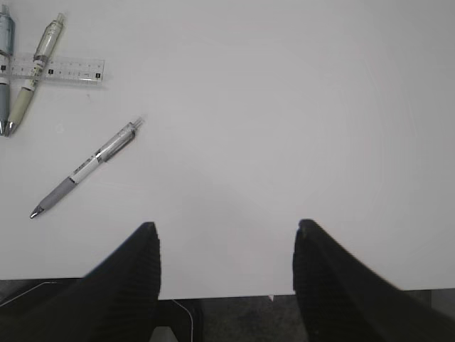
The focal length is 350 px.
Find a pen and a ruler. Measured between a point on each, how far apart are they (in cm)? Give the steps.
Pen: pixel (126, 135), depth ≈ 37.6 cm
Ruler: pixel (62, 69), depth ≈ 38.4 cm
Difference across the image ≈ 10.2 cm
Depth difference = 38.4 - 37.6 = 0.8 cm
Straight-line distance = √(difference across the image² + depth difference²) = √(10.2² + 0.8²) = 10.2 cm
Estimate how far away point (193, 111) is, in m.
0.39
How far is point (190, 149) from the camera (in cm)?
38.7
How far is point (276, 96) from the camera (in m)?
0.40
